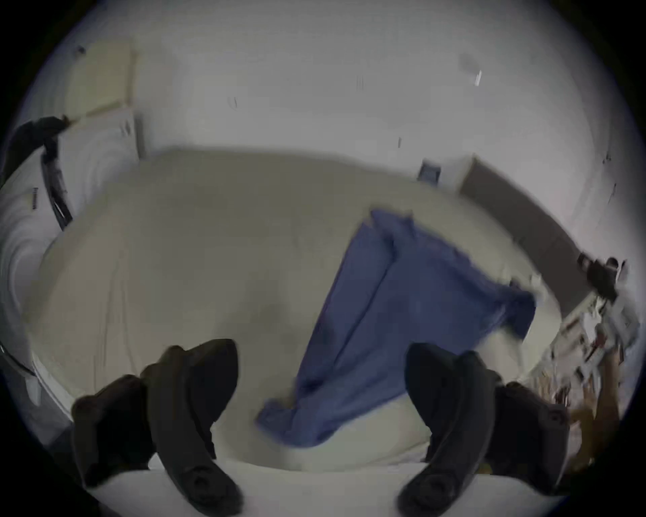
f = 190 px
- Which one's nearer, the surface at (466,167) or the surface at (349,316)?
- The surface at (349,316) sits closer.
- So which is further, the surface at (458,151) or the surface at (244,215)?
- The surface at (458,151) is deeper.
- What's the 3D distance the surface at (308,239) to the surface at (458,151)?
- I get 53.5 in.
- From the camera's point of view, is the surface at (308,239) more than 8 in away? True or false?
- True
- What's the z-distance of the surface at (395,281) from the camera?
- Close to 13.6 in.
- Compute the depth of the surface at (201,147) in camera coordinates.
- I'd estimate 28.1 in.
